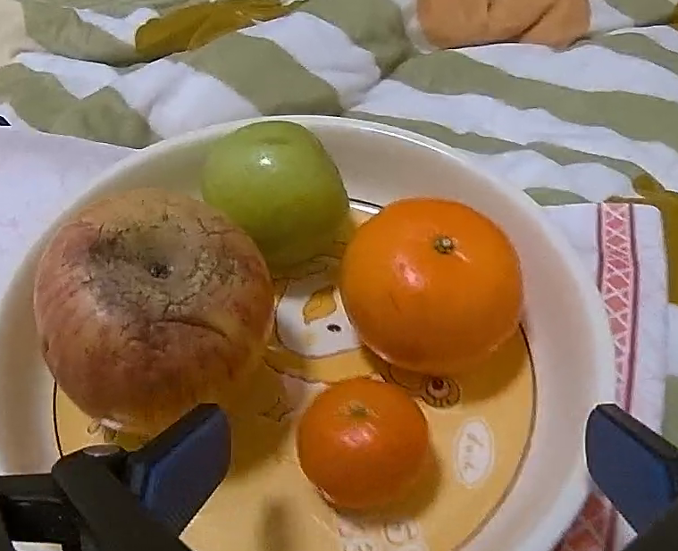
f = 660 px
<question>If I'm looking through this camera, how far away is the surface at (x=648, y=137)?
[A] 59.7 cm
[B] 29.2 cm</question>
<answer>[A] 59.7 cm</answer>
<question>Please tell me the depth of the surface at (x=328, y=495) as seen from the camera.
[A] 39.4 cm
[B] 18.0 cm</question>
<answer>[B] 18.0 cm</answer>
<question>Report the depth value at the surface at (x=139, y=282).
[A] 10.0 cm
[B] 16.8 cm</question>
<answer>[B] 16.8 cm</answer>
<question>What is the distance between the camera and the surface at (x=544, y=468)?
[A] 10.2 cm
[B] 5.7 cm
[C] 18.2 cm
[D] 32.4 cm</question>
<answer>[C] 18.2 cm</answer>
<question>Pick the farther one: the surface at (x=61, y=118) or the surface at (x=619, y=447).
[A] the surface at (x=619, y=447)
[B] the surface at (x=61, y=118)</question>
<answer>[B] the surface at (x=61, y=118)</answer>
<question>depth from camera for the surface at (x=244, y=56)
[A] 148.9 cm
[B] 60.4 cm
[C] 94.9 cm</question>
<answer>[B] 60.4 cm</answer>
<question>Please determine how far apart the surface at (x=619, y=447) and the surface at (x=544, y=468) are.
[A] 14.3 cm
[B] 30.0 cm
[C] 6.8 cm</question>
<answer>[C] 6.8 cm</answer>
